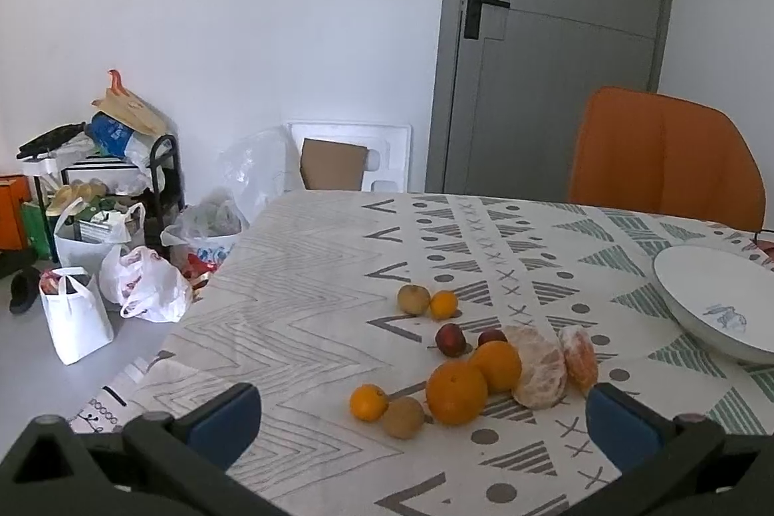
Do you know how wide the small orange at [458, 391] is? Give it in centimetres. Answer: 4.1 cm
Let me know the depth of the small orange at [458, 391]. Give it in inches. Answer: 12.3 in
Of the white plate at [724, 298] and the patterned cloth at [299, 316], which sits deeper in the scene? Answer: the white plate
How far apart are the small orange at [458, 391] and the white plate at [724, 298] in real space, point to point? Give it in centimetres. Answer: 36.8 cm
